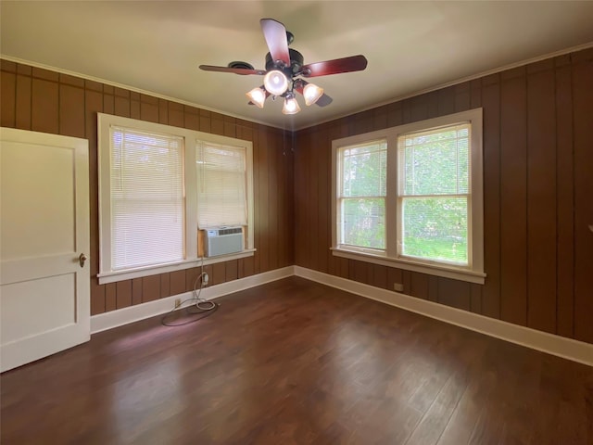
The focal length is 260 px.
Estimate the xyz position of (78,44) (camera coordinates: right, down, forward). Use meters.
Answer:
(-1.82, -1.48, 2.16)

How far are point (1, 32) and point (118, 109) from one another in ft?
3.14

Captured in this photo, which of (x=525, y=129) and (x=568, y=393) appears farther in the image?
(x=525, y=129)

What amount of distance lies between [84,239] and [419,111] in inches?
155

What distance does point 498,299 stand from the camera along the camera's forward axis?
2.66 meters

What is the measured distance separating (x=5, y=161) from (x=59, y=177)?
0.35 metres

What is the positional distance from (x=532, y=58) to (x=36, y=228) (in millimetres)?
4741

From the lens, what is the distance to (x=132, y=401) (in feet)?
5.92

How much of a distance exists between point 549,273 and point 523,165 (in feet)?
3.36

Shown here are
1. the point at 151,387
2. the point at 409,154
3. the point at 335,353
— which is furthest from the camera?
the point at 409,154

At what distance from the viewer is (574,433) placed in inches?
60.9

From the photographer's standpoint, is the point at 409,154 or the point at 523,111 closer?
the point at 523,111

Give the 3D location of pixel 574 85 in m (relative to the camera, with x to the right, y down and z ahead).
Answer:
(2.40, -1.18, 2.25)

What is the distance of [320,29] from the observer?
1.98 meters

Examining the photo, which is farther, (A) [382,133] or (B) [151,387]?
(A) [382,133]

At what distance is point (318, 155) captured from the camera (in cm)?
436

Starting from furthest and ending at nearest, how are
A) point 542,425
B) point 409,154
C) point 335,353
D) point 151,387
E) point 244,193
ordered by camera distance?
point 244,193, point 409,154, point 335,353, point 151,387, point 542,425

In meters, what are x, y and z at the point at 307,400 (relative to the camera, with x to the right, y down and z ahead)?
(0.07, 1.24, 1.81)

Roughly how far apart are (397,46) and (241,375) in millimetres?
3019

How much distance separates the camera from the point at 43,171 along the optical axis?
2320mm

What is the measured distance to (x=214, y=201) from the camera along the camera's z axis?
375 centimetres

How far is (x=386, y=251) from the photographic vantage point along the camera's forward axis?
3510 millimetres

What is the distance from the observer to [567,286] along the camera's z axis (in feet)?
7.56
